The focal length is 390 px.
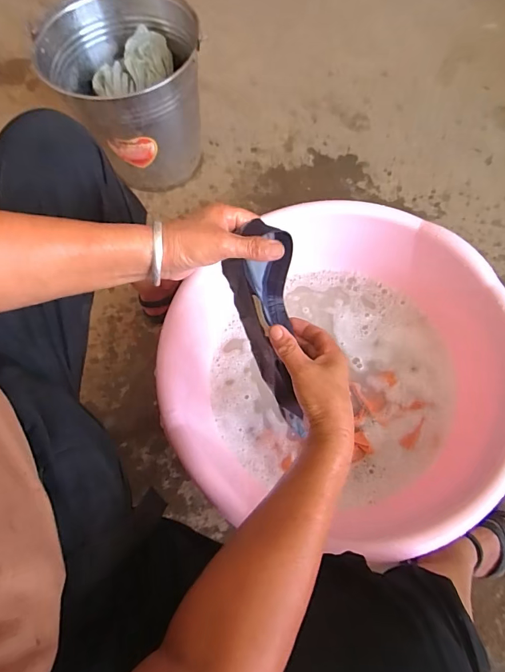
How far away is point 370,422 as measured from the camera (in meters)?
0.69

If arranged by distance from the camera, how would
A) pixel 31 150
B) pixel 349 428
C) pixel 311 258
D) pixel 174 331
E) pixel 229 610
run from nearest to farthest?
pixel 229 610
pixel 349 428
pixel 31 150
pixel 174 331
pixel 311 258

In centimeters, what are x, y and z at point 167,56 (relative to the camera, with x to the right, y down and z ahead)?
(-18.4, -61.2, 86.3)

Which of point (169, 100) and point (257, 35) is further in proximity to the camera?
point (257, 35)

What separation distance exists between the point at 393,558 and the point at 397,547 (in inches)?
0.65

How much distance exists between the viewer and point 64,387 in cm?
43.6

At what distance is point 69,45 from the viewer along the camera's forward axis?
2.730 feet

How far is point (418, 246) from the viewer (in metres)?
0.67

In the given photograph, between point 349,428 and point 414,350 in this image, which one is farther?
point 414,350

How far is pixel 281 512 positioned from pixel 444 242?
53.1 cm

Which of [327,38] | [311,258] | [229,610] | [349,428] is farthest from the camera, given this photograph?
[327,38]

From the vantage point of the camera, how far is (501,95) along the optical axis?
100.5 centimetres

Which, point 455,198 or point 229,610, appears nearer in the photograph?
point 229,610

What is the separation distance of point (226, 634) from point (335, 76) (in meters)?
1.25

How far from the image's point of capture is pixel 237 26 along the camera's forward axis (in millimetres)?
1176

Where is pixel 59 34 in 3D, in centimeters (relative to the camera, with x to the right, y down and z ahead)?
(-39.1, -61.5, 81.4)

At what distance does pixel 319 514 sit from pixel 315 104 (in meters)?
1.06

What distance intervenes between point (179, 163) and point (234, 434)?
2.073 ft

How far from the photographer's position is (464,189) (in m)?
0.92

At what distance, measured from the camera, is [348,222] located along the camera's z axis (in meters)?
0.70

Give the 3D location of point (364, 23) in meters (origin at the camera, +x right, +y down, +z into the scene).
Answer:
(0.336, -0.934, 1.148)

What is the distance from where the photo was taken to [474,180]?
93.0cm

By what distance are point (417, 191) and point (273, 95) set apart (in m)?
0.48
